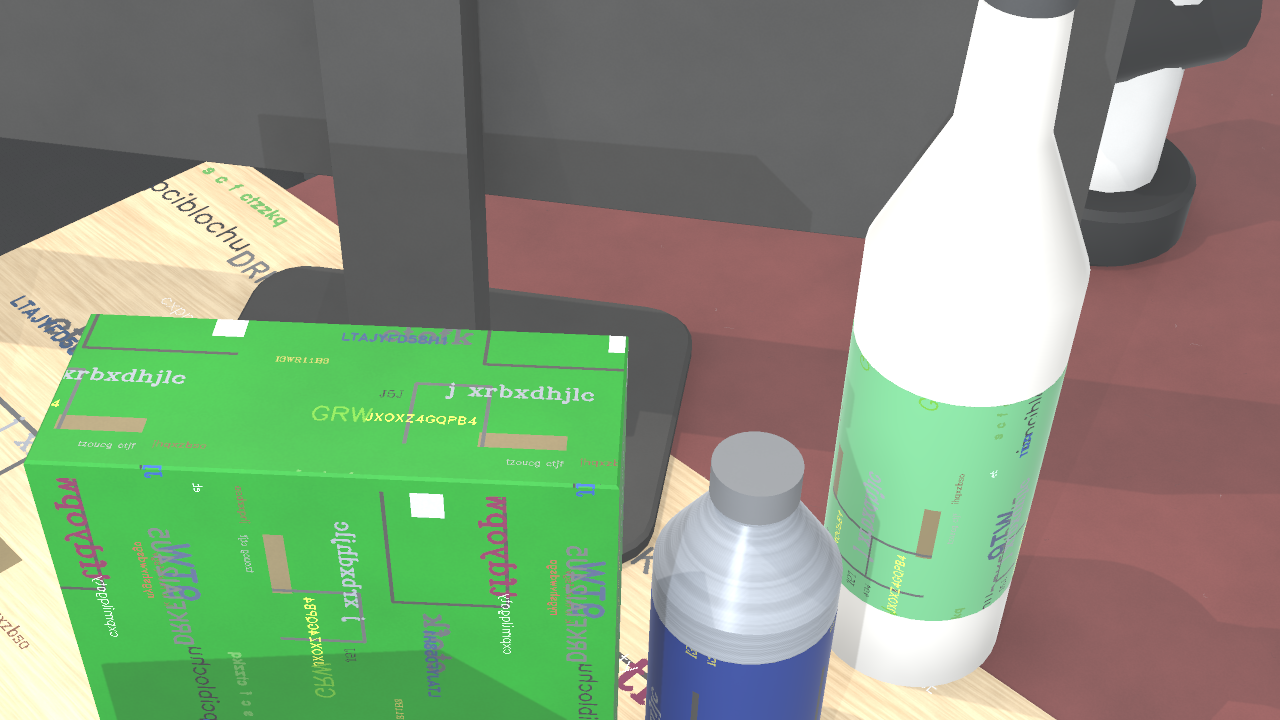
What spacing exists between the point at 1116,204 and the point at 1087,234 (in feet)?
0.070

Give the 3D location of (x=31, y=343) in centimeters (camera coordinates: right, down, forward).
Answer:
(-29.4, -0.8, 80.0)

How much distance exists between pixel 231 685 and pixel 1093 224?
0.524 metres

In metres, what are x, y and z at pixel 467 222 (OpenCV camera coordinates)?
(-0.068, -0.055, 0.658)

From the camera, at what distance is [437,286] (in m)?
0.682

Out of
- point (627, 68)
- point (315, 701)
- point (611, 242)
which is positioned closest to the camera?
point (315, 701)

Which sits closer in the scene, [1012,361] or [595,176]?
[1012,361]

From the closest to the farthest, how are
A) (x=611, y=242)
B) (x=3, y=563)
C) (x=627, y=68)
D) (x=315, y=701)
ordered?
(x=315, y=701), (x=627, y=68), (x=3, y=563), (x=611, y=242)

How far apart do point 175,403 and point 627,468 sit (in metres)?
0.296

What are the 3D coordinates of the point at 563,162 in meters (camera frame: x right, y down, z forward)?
(-0.031, -0.079, 0.664)

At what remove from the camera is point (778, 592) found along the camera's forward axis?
0.537m

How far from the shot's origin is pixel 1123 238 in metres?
0.855

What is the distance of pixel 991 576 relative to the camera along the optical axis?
62.3cm

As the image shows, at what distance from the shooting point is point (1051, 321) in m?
0.542

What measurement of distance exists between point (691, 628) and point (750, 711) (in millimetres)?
42

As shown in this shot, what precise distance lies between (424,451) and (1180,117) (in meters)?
0.675

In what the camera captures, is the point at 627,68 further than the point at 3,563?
No

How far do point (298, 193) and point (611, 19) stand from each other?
13.18 inches

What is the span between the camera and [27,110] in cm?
69.1

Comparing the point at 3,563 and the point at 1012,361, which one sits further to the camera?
the point at 3,563

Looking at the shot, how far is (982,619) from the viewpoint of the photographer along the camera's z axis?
64.0 centimetres

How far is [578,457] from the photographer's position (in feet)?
1.488

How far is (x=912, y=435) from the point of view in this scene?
1.883ft
